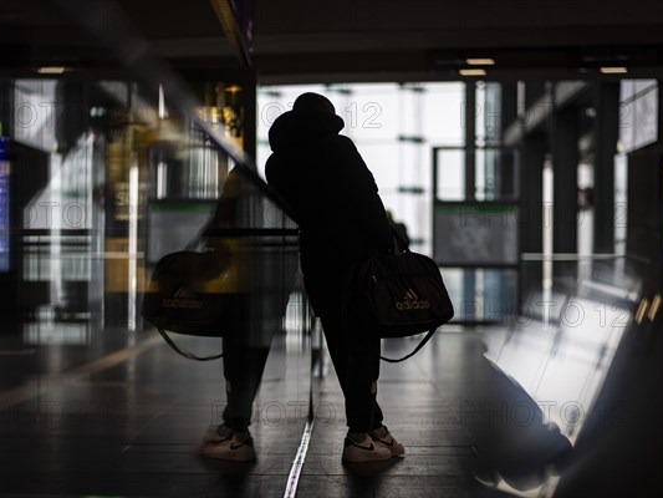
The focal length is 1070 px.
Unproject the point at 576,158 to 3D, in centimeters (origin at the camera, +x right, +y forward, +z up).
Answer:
(464, 2024, 171)

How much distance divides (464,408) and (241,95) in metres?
2.22

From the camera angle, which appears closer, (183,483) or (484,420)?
(183,483)

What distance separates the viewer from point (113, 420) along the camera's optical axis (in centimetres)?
173

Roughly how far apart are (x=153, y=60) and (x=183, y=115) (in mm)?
156

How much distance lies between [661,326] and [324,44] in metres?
4.36

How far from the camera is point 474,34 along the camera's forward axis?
33.7 ft

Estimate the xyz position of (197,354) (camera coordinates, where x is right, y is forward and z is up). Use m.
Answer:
(-0.31, 2.43, -0.24)

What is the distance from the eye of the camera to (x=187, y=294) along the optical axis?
7.04 ft

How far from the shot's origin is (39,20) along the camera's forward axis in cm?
134

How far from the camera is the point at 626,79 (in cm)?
1188

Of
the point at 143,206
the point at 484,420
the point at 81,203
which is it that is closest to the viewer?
the point at 81,203

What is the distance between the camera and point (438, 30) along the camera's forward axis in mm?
9983

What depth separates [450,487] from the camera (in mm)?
3720

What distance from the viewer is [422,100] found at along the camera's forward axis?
25496 mm

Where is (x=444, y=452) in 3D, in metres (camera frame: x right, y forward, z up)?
(0.47, 4.48, -0.85)

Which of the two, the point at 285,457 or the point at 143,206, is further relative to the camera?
the point at 285,457

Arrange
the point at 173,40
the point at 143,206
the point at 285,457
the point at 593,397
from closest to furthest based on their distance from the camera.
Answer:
the point at 143,206 → the point at 285,457 → the point at 593,397 → the point at 173,40

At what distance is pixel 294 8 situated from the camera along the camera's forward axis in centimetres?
1007

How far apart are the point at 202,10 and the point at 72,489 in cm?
735

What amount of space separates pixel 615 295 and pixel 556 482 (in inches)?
294

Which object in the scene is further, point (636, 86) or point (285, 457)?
point (636, 86)

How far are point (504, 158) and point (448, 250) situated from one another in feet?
6.03
